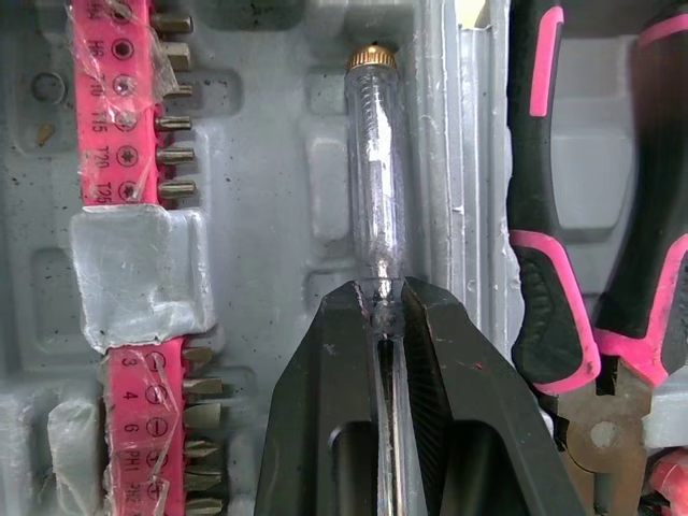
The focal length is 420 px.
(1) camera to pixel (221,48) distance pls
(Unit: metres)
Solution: Somewhere near 0.103 metres.
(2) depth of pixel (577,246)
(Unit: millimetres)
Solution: Maybe 113 millimetres.
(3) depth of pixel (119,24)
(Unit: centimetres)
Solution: Pixel (119,24) sits about 9.0 centimetres away.
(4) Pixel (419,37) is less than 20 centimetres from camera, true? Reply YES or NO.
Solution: YES
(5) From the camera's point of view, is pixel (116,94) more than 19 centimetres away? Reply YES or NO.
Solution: NO
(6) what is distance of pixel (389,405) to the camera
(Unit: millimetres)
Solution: Roughly 95 millimetres from the viewpoint.
